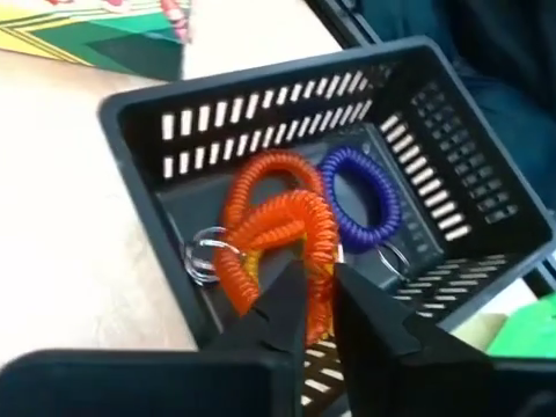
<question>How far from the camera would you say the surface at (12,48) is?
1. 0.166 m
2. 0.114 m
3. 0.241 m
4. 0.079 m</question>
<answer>1</answer>
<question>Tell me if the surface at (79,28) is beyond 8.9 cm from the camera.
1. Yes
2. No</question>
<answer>1</answer>
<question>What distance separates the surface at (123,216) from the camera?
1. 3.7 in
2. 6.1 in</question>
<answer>2</answer>
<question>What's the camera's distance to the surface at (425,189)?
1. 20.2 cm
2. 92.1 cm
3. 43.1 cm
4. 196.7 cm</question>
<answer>1</answer>
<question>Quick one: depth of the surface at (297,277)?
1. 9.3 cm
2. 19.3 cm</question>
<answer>1</answer>
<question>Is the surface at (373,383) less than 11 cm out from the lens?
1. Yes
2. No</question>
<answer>1</answer>
